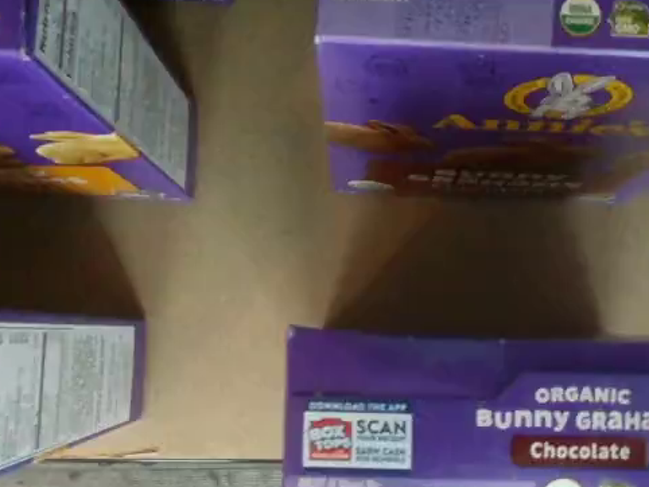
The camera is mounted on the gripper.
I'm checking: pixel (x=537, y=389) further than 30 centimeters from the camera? No
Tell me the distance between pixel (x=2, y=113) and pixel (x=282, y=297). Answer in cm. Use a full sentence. The vector from pixel (x=2, y=113) to pixel (x=282, y=297) has a length of 17.3 centimeters.
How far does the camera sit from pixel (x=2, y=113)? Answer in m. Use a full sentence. In camera coordinates, pixel (x=2, y=113) has a depth of 0.247 meters.
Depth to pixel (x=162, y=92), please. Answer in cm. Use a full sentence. The camera is separated from pixel (x=162, y=92) by 33.1 centimeters.
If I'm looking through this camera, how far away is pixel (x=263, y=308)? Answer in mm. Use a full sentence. Relative to the camera, pixel (x=263, y=308) sits at a depth of 389 millimeters.
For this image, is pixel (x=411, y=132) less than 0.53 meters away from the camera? Yes
